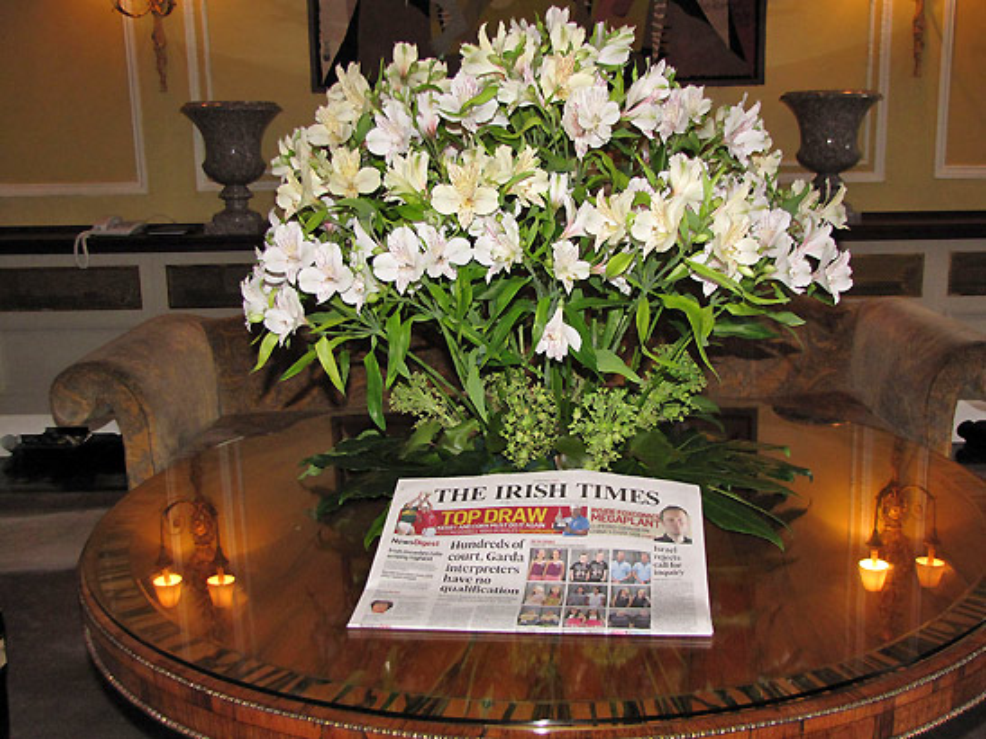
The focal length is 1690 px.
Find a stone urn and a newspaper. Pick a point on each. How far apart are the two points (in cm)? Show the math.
Stone urn: pixel (233, 157), depth ~ 444.6 cm
Newspaper: pixel (541, 557), depth ~ 198.7 cm
Difference across the image ~ 107.5 cm
Depth difference = 444.6 - 198.7 = 245.9 cm
Distance = sqrt(difference across the image**2 + depth difference**2) = sqrt(107.5**2 + 245.9**2) = 268.4 cm
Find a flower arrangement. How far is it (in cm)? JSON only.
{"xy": [536, 262], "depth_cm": 201.6}
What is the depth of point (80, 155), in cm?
480.7
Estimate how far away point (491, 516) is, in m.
2.072
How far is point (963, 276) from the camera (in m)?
4.369
